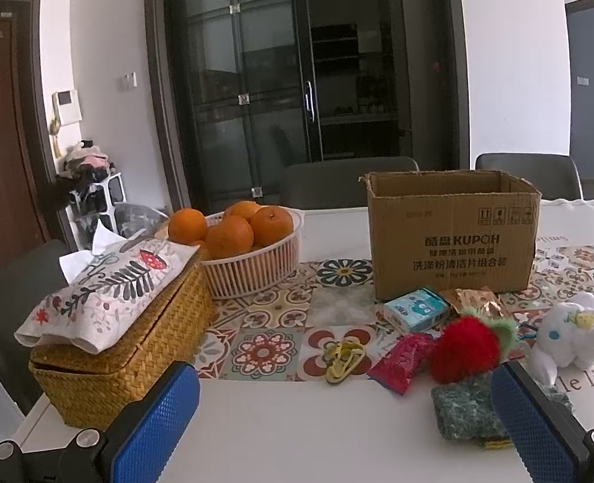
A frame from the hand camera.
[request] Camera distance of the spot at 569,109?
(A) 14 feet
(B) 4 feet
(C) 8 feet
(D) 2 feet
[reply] B
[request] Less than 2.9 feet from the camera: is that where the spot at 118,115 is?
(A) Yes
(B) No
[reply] B
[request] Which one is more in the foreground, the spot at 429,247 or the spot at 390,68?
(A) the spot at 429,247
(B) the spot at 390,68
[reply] A
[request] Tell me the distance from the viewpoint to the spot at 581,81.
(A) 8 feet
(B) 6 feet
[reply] A
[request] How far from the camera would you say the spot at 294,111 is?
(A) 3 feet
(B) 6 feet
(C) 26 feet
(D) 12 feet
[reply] B
